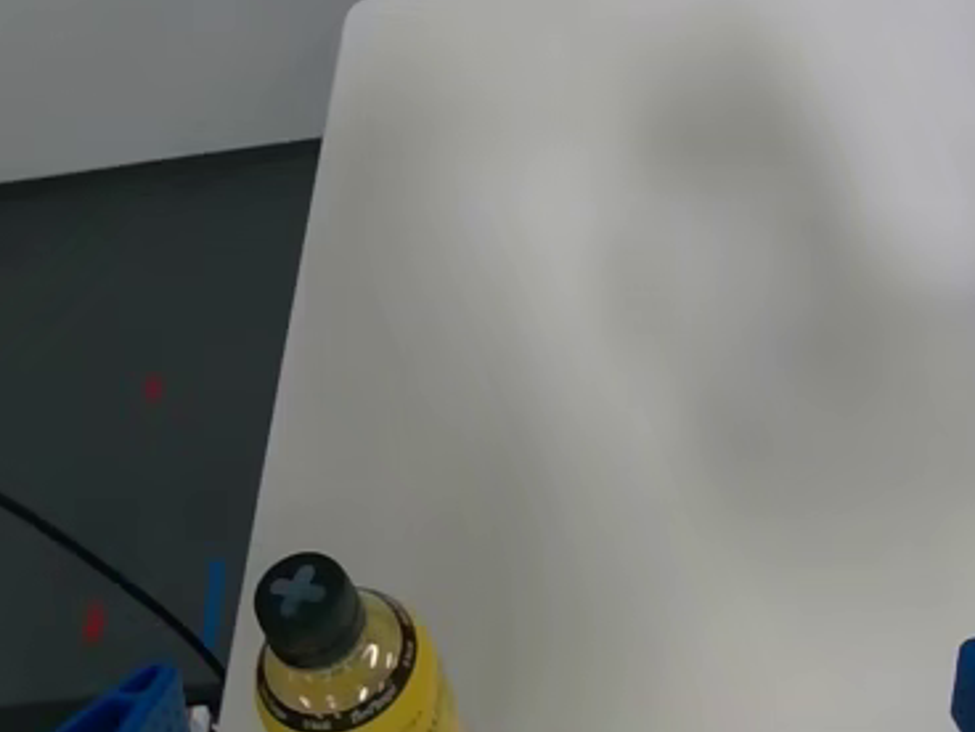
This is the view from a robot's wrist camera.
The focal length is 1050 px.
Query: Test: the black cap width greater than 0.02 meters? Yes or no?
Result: Yes
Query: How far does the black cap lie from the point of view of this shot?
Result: It's about 0.319 meters away.
